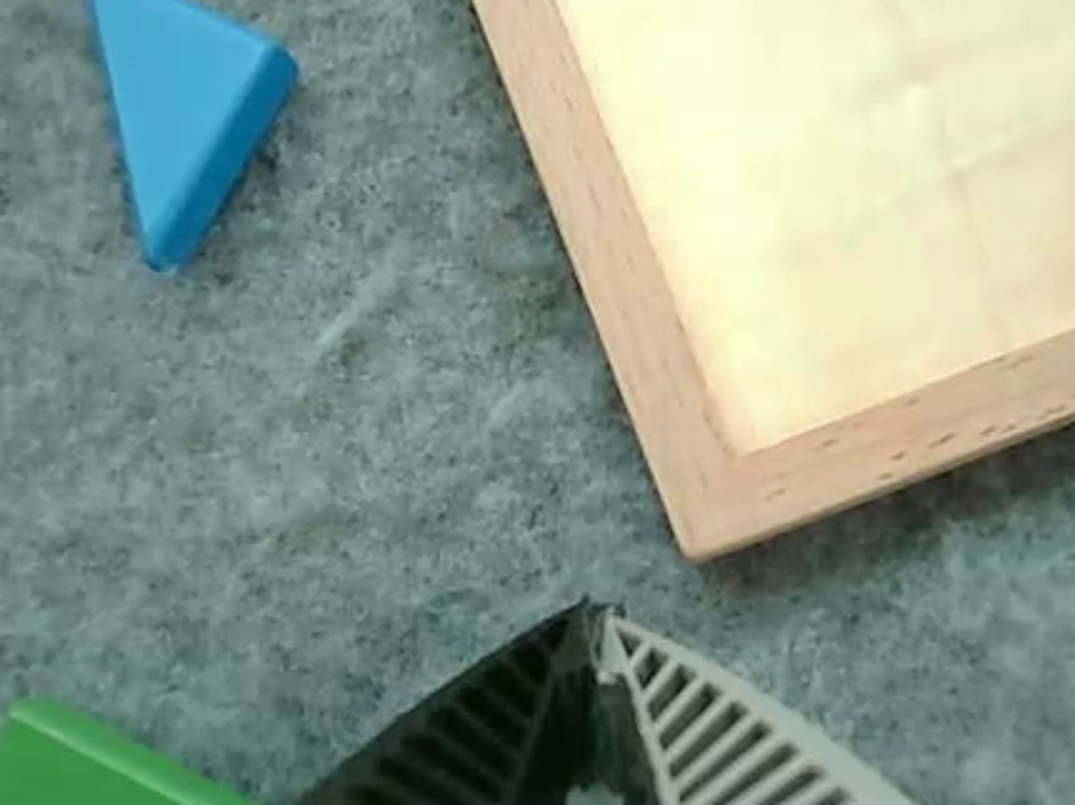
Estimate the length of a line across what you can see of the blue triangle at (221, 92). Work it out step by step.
Actual size ≈ 2.4 cm
Edge pixels: (116, 115), (295, 77)
Size in pixels = √((295 − 116)² + (115 − 77)²) = 183 px
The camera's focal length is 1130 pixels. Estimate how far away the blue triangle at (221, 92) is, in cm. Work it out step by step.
Distance from the camera = focal length × actual size / size in pixels = 1130 × 2.4 / 183 = 14.8 cm
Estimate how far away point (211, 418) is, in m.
0.151
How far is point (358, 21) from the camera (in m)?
0.157
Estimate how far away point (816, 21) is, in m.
0.145
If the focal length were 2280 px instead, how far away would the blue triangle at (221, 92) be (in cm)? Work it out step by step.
Distance from the camera = focal length × actual size / size in pixels = 2280 × 2.4 / 183 = 29.9 cm
